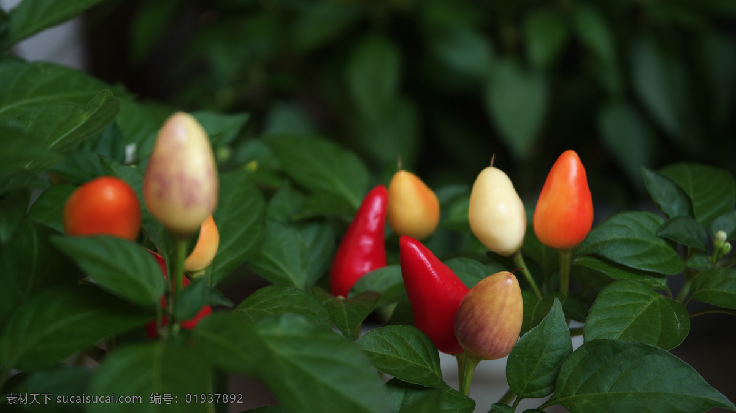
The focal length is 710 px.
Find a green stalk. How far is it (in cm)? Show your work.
Pixel: (564, 269)
Opposite edges: (564, 294), (565, 248)
Apparent span = √((565 − 564)² + (294 − 248)²) = 46 px
Physical span ≈ 1.3 cm
Depth = focal length × physical span ÷ apparent span = 710 × 1.3 ÷ 46 = 20.1 cm
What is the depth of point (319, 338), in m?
0.16
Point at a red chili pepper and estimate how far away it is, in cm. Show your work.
Pixel: (431, 292)
Opposite edges: (406, 235), (453, 353)
Apparent span = √((453 − 406)² + (353 − 235)²) = 127 px
Physical span ≈ 3.4 cm
Depth = focal length × physical span ÷ apparent span = 710 × 3.4 ÷ 127 = 19.0 cm
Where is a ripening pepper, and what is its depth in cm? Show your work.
Pixel: (181, 176)
Opposite edges: (181, 236), (183, 111)
Apparent span = √((183 − 181)² + (236 − 111)²) = 125 px
Physical span ≈ 2.6 cm
Depth = focal length × physical span ÷ apparent span = 710 × 2.6 ÷ 125 = 14.8 cm
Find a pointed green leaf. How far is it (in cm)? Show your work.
Pixel: (116, 266)
Opposite edges: (54, 237), (163, 291)
Apparent span = √((163 − 54)² + (291 − 237)²) = 122 px
Physical span ≈ 2.6 cm
Depth = focal length × physical span ÷ apparent span = 710 × 2.6 ÷ 122 = 15.1 cm
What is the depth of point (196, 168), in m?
0.15
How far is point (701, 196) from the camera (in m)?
0.23
